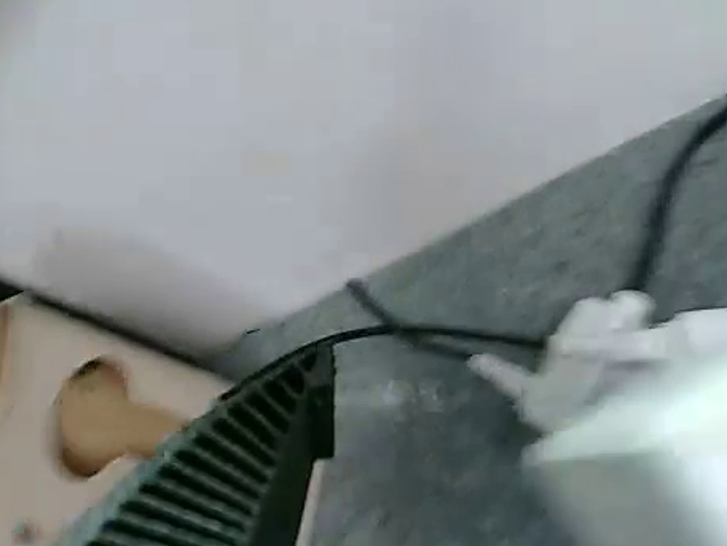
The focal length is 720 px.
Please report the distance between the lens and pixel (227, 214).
That's 35.0 cm.
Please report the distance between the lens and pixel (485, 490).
That's 27.3 cm.
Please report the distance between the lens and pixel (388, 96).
That's 28.2 cm.
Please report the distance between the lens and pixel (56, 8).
That's 25.7 cm.
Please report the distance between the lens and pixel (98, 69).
That's 27.9 cm.
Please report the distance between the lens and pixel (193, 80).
That's 28.1 cm.
